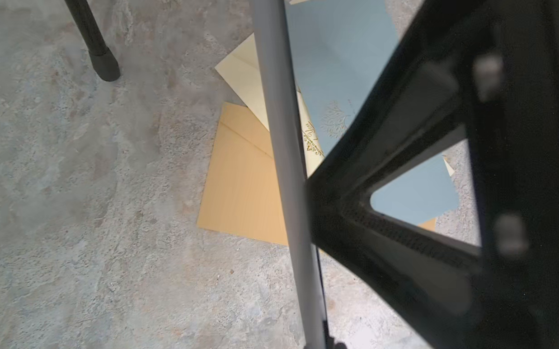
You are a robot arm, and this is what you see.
**Question:** For this image, determine the depth of the spot at pixel x=27, y=73. Measure in m. Leave out the unit.
**Answer:** 0.293

**Question:** Depth of the spot at pixel x=86, y=125 from the viewer in m? Leave out the unit.
**Answer:** 0.288

**Question:** What's the camera's distance to the spot at pixel x=122, y=266 in m? Leave out the unit.
**Answer:** 0.279

